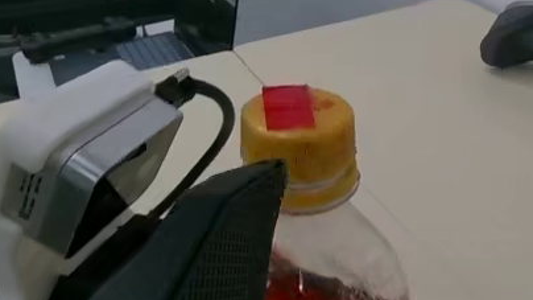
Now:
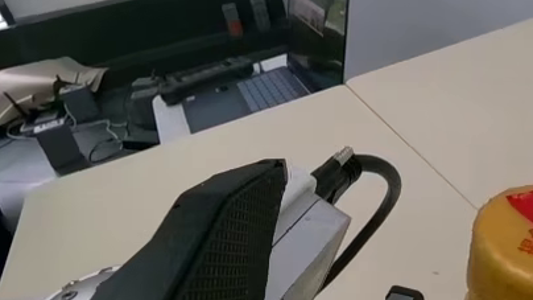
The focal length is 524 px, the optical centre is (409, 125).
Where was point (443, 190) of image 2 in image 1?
hidden
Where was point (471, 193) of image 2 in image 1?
hidden
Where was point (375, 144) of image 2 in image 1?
hidden
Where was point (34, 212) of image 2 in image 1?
out of view
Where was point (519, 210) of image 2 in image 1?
moved
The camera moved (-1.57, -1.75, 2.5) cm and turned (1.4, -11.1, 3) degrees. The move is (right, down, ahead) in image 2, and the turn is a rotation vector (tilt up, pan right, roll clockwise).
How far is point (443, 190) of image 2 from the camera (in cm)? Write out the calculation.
Same point in image 1: hidden, so can't triangulate
Estimated depth ≈ 47.3 cm
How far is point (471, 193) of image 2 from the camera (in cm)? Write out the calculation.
Same point in image 1: hidden, so can't triangulate
Estimated depth ≈ 47.2 cm
